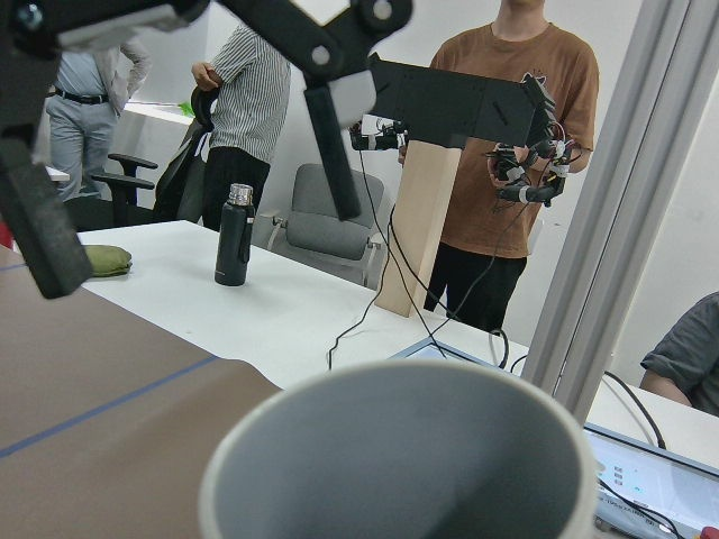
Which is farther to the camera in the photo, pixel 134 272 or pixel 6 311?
pixel 134 272

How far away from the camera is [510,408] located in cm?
14.6

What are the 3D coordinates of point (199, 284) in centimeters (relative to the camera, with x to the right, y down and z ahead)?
(-36.1, 3.8, 116.3)

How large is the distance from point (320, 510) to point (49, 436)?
448mm

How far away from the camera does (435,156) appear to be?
1.127 metres

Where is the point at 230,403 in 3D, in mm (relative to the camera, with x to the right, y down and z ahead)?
(-148, 154, 589)

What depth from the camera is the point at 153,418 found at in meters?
0.541

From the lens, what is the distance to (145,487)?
1.479 ft

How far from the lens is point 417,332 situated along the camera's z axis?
1.140 meters

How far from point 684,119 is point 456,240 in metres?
1.153

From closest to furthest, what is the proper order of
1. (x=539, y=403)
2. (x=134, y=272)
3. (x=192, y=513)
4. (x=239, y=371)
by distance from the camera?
1. (x=539, y=403)
2. (x=192, y=513)
3. (x=239, y=371)
4. (x=134, y=272)

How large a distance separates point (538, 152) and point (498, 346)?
0.424 m

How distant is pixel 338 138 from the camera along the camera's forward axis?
0.178m

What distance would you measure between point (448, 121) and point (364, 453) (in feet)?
3.337

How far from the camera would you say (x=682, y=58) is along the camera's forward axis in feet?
1.192

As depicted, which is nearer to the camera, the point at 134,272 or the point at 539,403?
the point at 539,403

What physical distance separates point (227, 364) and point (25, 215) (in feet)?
1.793

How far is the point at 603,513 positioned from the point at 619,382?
46.7 cm

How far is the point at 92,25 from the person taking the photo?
147 millimetres

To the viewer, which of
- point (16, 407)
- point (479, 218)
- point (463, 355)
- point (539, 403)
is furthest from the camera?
point (479, 218)

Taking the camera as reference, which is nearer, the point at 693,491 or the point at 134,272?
the point at 693,491

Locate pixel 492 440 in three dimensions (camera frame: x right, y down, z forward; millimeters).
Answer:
(38, 50, 151)

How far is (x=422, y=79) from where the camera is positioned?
1097 millimetres
